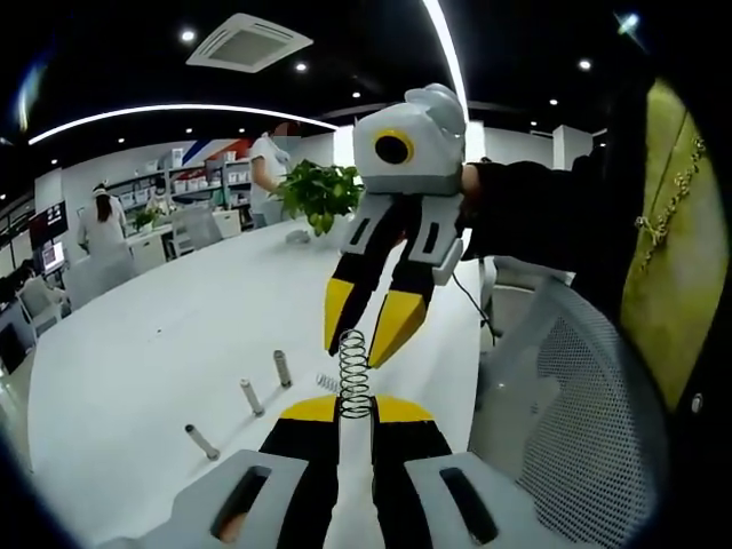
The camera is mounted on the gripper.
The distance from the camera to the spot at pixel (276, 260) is 80.0 cm.
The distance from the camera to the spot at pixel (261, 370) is 32.6 cm.
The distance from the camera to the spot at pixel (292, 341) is 39.2 cm.
